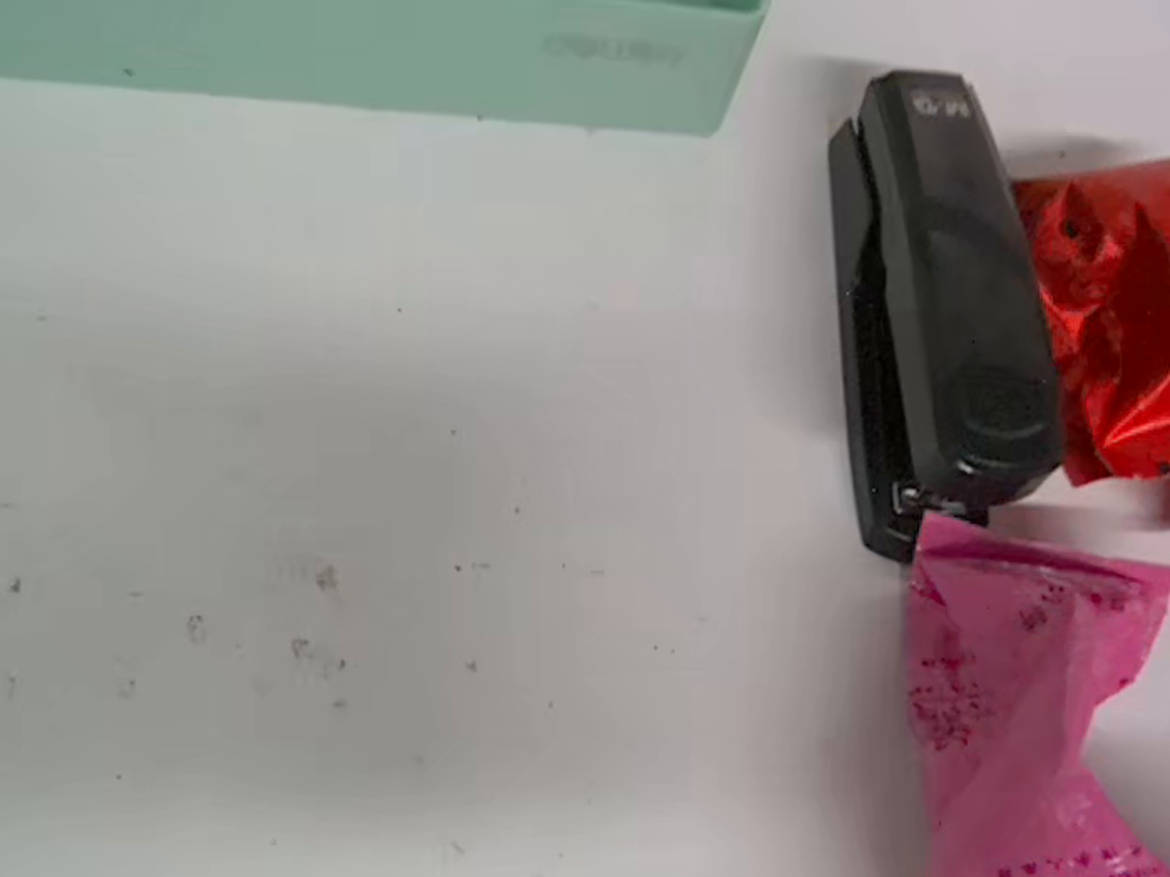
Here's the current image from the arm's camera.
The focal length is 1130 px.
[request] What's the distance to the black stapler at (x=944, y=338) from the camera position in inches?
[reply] approx. 9.2 inches
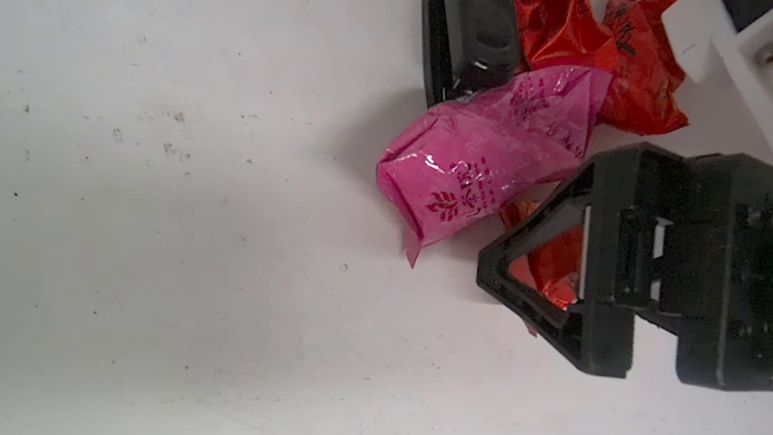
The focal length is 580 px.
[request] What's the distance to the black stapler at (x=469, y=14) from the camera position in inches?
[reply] approx. 10.3 inches
